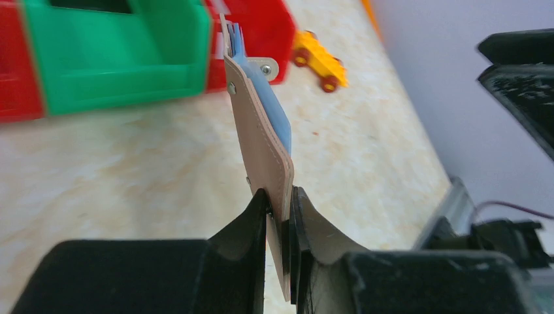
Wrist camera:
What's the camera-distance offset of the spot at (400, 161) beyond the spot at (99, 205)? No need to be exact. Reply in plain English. Taking the spot at (99, 205) as the reference, the spot at (400, 161) is farther away by 343 millimeters.
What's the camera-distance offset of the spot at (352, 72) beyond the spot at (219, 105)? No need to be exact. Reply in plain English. Taking the spot at (219, 105) as the reference, the spot at (352, 72) is farther away by 234 millimeters.
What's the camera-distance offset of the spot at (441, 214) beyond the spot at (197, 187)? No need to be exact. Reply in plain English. Taking the spot at (197, 187) as the reference, the spot at (441, 214) is farther away by 325 millimeters.
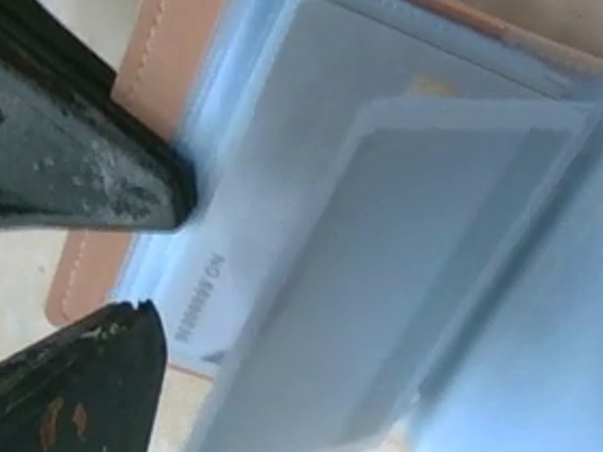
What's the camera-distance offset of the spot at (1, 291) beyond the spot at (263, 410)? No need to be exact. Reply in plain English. Taking the spot at (263, 410) as the reference, the spot at (1, 291) is farther away by 173 millimeters.
